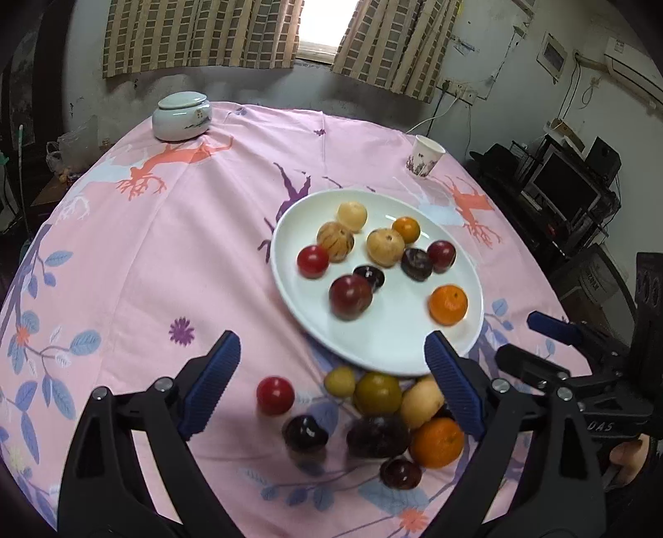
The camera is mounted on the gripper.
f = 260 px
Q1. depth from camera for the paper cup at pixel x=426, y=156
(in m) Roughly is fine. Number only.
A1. 0.47

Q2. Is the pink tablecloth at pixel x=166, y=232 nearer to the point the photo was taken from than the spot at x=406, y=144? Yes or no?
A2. Yes

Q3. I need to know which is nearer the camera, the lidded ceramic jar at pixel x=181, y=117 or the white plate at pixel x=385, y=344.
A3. white plate

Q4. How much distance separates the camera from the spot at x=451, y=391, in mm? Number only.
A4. 81

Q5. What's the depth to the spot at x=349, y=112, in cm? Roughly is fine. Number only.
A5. 105

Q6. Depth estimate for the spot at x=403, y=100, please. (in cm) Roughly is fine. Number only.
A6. 101

